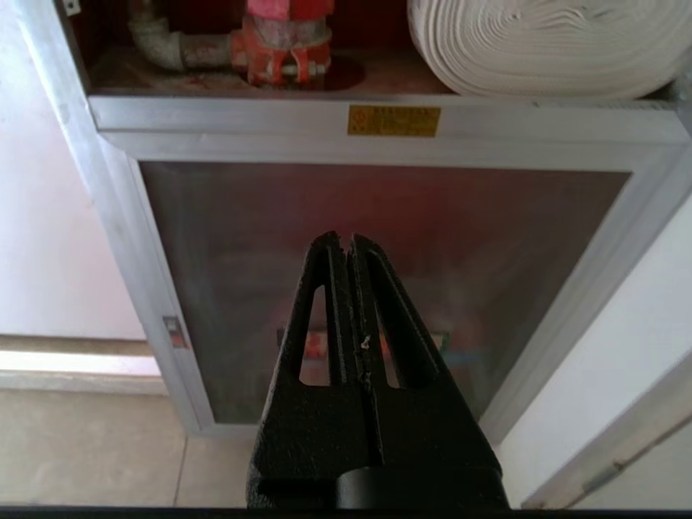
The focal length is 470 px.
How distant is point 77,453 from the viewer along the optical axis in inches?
44.12

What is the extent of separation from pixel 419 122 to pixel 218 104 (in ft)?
0.68

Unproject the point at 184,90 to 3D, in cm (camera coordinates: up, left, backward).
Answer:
(17.5, 16.6, -47.1)

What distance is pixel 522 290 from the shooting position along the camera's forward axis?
69.7 centimetres

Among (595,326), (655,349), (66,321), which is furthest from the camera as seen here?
(66,321)

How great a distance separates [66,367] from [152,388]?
8.86 inches

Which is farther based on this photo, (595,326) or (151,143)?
(595,326)

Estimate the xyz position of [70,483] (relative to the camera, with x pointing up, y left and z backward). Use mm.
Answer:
(-541, 666, -1073)

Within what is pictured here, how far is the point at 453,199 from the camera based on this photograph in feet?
1.87

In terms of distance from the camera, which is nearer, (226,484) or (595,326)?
(595,326)

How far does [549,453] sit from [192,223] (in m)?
0.74

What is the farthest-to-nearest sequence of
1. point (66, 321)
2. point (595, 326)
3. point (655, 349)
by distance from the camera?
1. point (66, 321)
2. point (595, 326)
3. point (655, 349)

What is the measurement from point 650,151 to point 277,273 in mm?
460

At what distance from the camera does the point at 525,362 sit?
0.83 metres

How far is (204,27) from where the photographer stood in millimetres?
535

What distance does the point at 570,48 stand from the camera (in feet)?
1.58

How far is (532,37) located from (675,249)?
322 millimetres

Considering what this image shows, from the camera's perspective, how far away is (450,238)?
2.022ft

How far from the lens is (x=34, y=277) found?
3.141 feet

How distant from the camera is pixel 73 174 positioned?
77.3cm

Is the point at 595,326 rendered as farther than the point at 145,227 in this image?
Yes

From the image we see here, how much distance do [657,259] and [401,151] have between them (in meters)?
0.37

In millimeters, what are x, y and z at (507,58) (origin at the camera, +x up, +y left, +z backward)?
(202, -161, -484)
